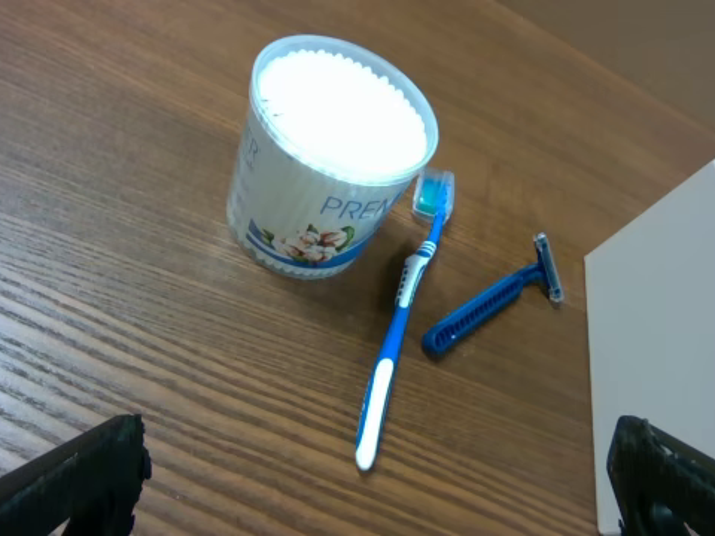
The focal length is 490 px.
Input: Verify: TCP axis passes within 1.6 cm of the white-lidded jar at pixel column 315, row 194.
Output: No
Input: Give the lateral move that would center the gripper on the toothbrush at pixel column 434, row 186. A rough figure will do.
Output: 3 cm to the right
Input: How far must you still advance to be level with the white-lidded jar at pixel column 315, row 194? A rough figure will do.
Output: About 11 cm
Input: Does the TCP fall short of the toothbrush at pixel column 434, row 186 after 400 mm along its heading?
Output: No
